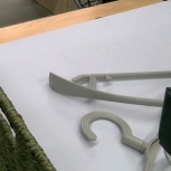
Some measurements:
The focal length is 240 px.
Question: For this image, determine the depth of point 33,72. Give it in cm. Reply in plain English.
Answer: Looking through the camera, point 33,72 is about 39.6 cm away.

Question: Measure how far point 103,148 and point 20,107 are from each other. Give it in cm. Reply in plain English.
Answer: Measured point to point, point 103,148 and point 20,107 are 12.2 cm apart.

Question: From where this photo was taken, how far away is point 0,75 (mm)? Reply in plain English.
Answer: The distance between the lens and point 0,75 is 376 mm.

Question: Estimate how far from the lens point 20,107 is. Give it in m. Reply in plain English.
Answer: Point 20,107 appears at a camera distance of 0.332 m.

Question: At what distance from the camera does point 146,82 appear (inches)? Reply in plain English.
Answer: Relative to the camera, point 146,82 sits at a depth of 16.7 in.

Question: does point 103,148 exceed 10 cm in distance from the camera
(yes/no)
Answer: Yes.

